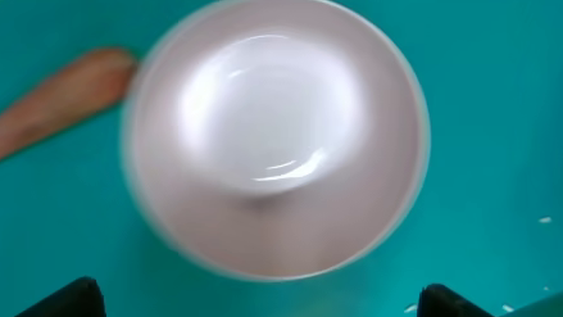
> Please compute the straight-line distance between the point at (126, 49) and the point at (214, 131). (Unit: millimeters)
~61 mm.
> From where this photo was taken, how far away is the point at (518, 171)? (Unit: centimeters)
~21.9 cm.
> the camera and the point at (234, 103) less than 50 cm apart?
Yes.
